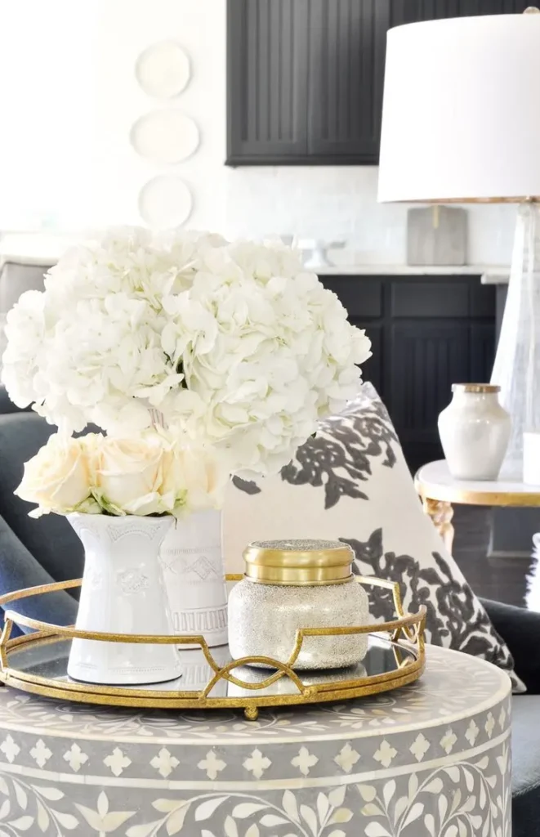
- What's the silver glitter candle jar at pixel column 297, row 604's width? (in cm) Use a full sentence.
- The true width of the silver glitter candle jar at pixel column 297, row 604 is 10.5cm.
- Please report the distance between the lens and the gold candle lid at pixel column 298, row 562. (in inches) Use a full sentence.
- The depth of the gold candle lid at pixel column 298, row 562 is 65.4in.
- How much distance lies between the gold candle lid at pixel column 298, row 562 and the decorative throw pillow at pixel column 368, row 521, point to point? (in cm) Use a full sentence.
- The gold candle lid at pixel column 298, row 562 and the decorative throw pillow at pixel column 368, row 521 sit about 60.0cm from each other.
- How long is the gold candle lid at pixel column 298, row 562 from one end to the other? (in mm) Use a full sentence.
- The object referred to as the gold candle lid at pixel column 298, row 562 is roughly 92mm long.
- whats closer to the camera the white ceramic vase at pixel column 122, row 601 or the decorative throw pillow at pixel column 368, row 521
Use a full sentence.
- Of the white ceramic vase at pixel column 122, row 601 and the decorative throw pillow at pixel column 368, row 521, the one in front from the camera's view is the white ceramic vase.
